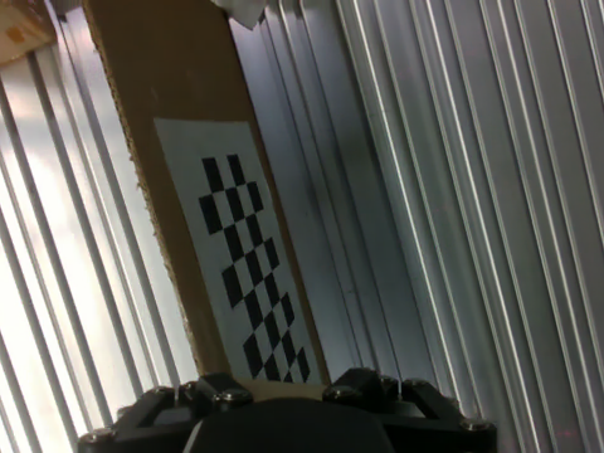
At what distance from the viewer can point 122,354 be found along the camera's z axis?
615 millimetres

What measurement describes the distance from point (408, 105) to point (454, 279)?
207mm

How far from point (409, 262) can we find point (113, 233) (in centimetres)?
32.8

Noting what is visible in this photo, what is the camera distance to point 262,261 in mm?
527

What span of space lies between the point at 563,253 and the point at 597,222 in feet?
0.180

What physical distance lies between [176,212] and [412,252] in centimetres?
34.0

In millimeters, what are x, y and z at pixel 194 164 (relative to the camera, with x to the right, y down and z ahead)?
(-82, -47, 432)

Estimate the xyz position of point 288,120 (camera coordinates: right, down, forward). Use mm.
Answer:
(-14, -116, 619)

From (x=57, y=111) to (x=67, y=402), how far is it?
12.12 inches

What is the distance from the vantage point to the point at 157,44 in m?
0.422

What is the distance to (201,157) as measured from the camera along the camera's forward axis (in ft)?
1.471

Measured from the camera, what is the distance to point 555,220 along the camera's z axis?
667 millimetres

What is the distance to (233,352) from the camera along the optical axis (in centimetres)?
41.6

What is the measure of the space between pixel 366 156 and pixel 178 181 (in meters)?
0.288

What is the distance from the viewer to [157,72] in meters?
0.410

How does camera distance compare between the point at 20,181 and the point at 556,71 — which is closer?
the point at 20,181

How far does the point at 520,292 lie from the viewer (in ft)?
2.193

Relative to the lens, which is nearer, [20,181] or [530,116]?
[20,181]

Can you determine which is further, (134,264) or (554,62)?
(554,62)

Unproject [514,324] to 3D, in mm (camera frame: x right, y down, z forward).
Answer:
(248, 114, 670)

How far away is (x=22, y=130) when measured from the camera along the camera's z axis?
58.5 centimetres
